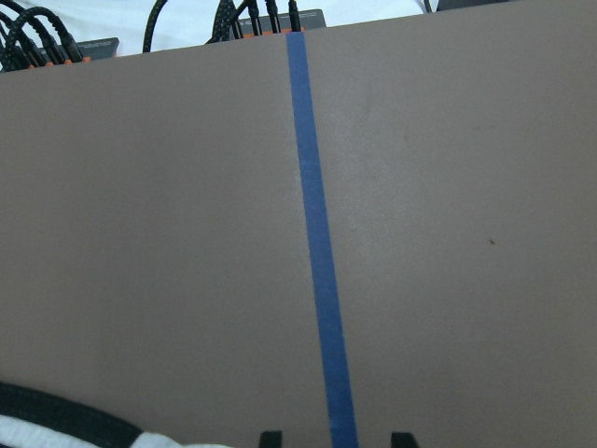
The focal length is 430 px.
> quick q: the surface at (188, 254) under 30 cm from the cam? Reply YES or NO.
YES
> Of the surface at (97, 67) and the surface at (313, 254), which sits deeper in the scene?
surface at (97, 67)
> Report the depth value at the surface at (33, 214). In centimetres, please. Number only.
21
> Judge whether the surface at (27, 376) lies more than 10 cm away from the camera. Reply YES or NO.
YES
> please estimate depth for the surface at (124, 194)
In centimetres, please. Number only.
21
> Give me the depth of the surface at (148, 86). In centimetres, please. Number only.
24
